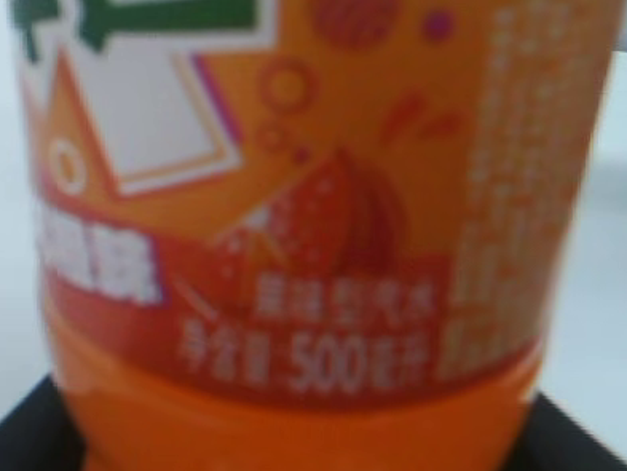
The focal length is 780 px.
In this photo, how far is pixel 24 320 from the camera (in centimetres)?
23.6

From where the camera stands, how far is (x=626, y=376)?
0.774ft

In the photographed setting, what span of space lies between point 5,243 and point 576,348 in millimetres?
191

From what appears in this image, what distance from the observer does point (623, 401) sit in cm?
22.6

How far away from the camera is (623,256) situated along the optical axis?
0.30 metres

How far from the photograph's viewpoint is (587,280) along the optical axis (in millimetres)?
280

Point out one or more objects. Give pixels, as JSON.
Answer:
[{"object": "bottle", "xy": [318, 209]}]

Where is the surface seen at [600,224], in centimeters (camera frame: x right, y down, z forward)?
(11.2, -0.5, 31.7)

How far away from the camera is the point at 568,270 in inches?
11.18

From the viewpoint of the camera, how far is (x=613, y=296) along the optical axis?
0.895ft

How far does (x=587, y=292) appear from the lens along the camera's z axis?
0.27 metres

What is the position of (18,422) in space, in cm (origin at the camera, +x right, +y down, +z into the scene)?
(-3.1, 1.9, 8.1)
